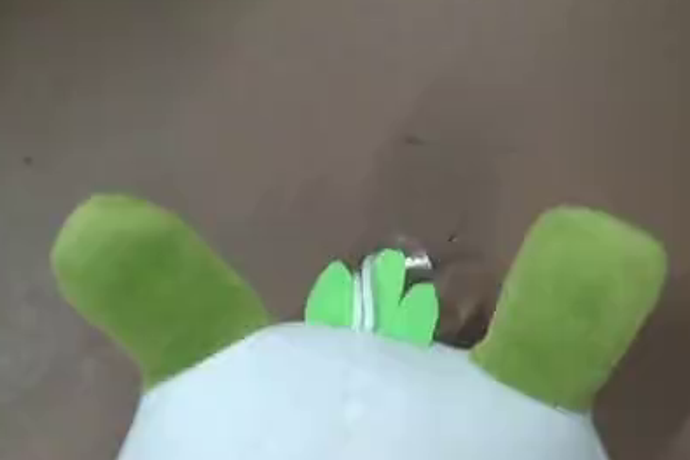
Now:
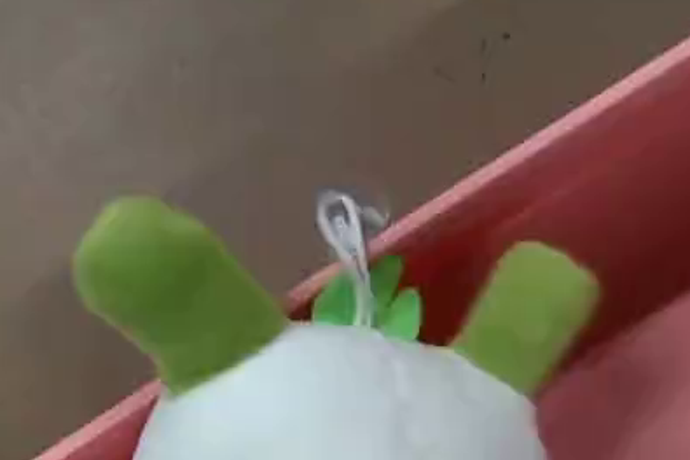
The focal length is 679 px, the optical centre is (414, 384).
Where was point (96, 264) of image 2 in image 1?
moved
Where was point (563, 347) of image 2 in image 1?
moved
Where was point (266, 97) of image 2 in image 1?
out of view
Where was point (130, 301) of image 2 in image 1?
moved
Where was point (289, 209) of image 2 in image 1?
out of view
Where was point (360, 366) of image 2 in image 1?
moved
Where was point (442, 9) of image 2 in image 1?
out of view
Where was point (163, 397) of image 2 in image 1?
moved
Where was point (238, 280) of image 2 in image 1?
moved
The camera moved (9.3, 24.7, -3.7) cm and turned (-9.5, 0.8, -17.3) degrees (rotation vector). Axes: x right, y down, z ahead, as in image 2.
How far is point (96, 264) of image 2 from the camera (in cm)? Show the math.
In image 1: it moved, so can't triangulate
Estimated depth ~ 11.8 cm
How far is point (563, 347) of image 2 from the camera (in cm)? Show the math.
In image 1: it moved, so can't triangulate
Estimated depth ~ 15.8 cm
